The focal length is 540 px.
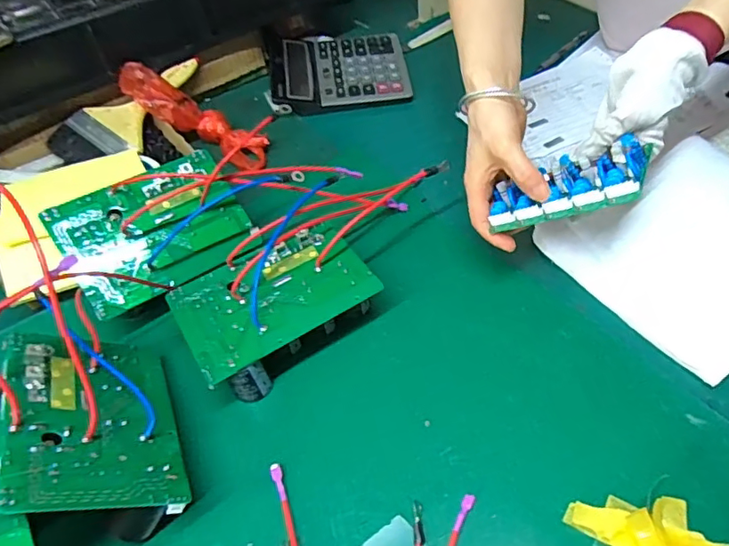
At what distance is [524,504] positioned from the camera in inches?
15.29

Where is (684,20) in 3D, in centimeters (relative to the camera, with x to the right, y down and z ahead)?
(26.0, -20.6, 42.6)

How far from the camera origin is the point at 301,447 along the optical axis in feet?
1.426

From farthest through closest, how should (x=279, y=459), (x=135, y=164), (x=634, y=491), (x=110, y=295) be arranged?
(x=135, y=164) > (x=110, y=295) > (x=279, y=459) > (x=634, y=491)

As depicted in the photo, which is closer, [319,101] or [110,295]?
[110,295]

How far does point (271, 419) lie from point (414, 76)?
53.8 cm

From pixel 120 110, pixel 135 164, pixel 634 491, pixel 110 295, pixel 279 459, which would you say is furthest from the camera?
pixel 120 110

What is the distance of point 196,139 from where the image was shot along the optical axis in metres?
0.714

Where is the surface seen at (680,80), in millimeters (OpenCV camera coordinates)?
(250, -152, 413)

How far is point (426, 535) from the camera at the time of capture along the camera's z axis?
38.0 centimetres

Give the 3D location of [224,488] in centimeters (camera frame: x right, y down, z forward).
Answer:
(-10.5, 16.4, 42.2)

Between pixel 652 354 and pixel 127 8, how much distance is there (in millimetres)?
685

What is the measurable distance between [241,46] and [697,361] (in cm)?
69.5

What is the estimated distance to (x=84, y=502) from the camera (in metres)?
0.342

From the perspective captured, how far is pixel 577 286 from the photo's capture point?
0.503 meters

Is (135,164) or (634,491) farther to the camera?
(135,164)

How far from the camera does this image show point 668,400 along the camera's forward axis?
0.418m

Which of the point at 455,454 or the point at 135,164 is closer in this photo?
the point at 455,454

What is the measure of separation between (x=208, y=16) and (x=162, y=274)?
1.273ft

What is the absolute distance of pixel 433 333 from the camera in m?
0.492

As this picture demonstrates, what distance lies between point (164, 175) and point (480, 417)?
367mm

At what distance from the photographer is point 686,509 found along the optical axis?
14.45 inches

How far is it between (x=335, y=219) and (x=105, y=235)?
206 millimetres
